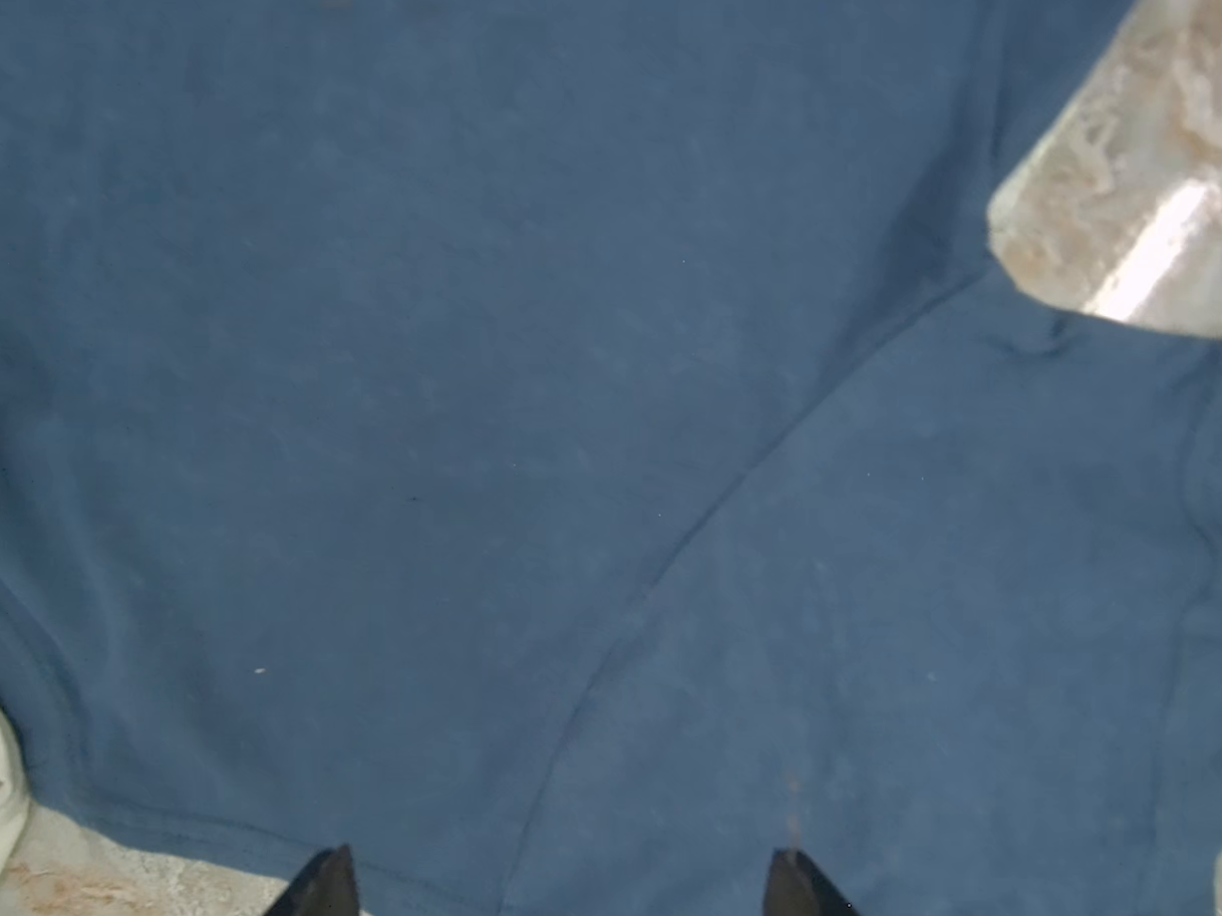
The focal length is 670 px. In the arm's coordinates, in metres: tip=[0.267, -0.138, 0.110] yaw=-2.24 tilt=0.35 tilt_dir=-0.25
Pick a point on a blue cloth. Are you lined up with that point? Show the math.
Blue cloth: pixel (347, 302)
Where the gripper would land: (614, 630)
Gap right in the picture ~ -0.072 m
Gap up in the picture ~ 0.085 m
Picture right, in the arm's axes = (cos(yaw), sin(yaw)) = (cos(-2.24), sin(-2.24)) = (-0.620, -0.784)
Picture up, in the arm's axes = (-sin(yaw), cos(yaw)) = (0.784, -0.620)
Move = gap right * picture right + gap up * picture up = -0.072 * (-0.620, -0.784) + 0.085 * (0.784, -0.620) = (0.111, 0.004) m
New position = tip + move = (0.267, -0.138) + (0.111, 0.004) = (0.378, -0.134) m
Distance to move = sqrt(0.111**2 + 0.004**2) = 0.111 m
Lined up (within 0.02 m)? 0.111 >= 0.02, so no
